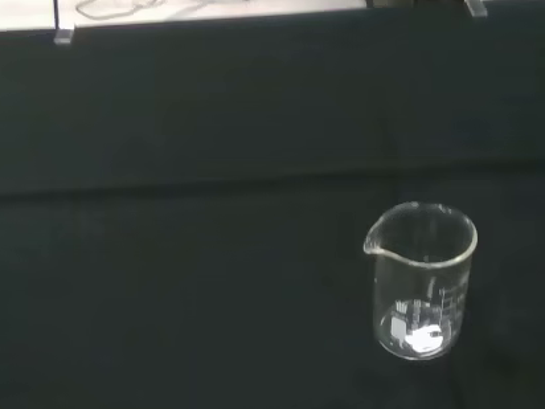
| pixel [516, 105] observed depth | 84 centimeters |
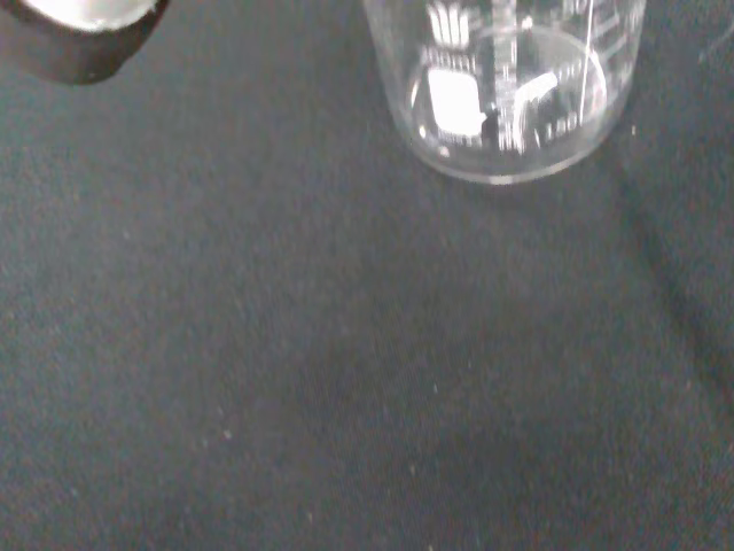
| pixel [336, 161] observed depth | 20 centimeters |
